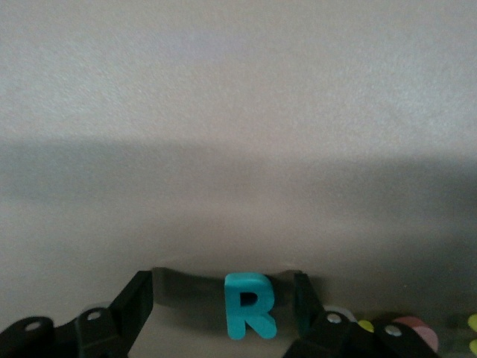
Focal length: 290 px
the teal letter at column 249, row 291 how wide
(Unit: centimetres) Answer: approximately 2.4 cm
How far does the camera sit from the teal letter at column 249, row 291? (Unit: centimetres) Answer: approximately 14.5 cm
